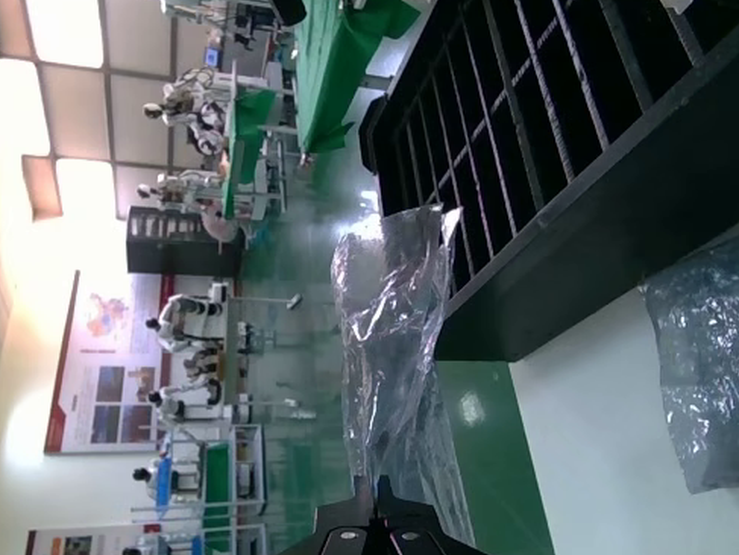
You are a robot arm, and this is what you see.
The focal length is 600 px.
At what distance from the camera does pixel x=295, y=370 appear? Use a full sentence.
Measured from the camera, pixel x=295, y=370 is 5.42 m away.
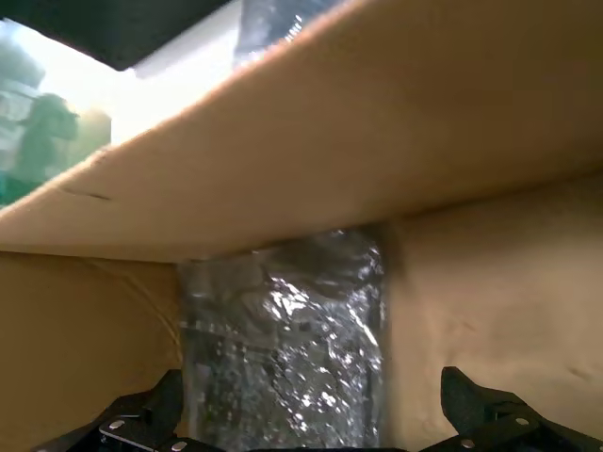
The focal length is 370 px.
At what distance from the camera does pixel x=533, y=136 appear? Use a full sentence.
Measured from the camera, pixel x=533, y=136 is 0.13 m away.
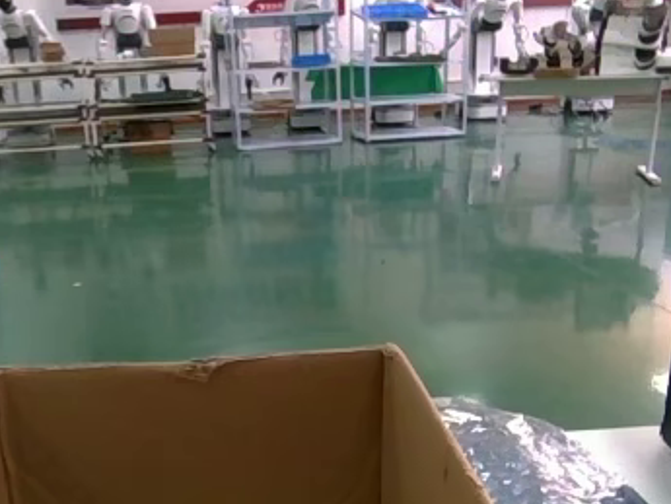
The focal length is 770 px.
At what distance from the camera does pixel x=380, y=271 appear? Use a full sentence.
Measured from the camera, pixel x=380, y=271 is 3.54 m away.
